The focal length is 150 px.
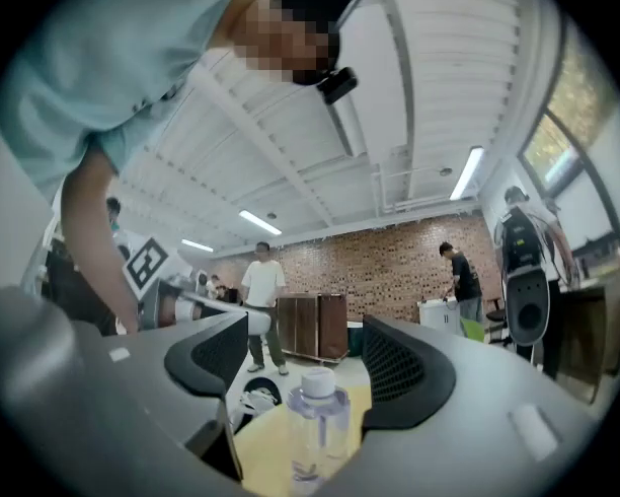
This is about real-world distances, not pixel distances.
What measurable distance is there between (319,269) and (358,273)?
0.937m

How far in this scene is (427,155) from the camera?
189.5 cm

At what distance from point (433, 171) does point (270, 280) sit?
131.75 inches

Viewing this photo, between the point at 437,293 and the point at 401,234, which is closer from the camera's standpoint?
the point at 437,293

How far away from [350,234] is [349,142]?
234.9 centimetres

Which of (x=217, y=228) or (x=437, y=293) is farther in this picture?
(x=217, y=228)

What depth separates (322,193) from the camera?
2.971 metres

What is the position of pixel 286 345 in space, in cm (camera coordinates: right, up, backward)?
(-36.9, -154.6, -220.4)

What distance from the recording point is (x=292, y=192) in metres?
2.947

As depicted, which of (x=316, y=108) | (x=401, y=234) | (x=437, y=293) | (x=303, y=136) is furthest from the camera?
(x=401, y=234)

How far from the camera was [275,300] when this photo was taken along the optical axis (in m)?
2.137

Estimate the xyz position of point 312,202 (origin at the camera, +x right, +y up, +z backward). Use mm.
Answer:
(54, 941, -3045)

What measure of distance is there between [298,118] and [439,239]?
11.039ft

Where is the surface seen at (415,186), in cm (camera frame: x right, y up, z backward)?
(211.9, 122.6, -259.9)

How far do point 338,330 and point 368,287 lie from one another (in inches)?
57.18

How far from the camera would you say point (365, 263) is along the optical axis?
327.7 centimetres

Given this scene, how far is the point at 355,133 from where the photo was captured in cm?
144.6

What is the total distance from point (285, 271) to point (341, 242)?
1.726m

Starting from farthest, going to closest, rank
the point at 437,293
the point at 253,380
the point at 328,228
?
the point at 328,228, the point at 437,293, the point at 253,380

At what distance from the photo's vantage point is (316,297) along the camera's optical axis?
221.7 centimetres

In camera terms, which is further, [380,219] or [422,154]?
[380,219]

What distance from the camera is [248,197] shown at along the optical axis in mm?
3052

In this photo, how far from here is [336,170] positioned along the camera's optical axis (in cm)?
240.6
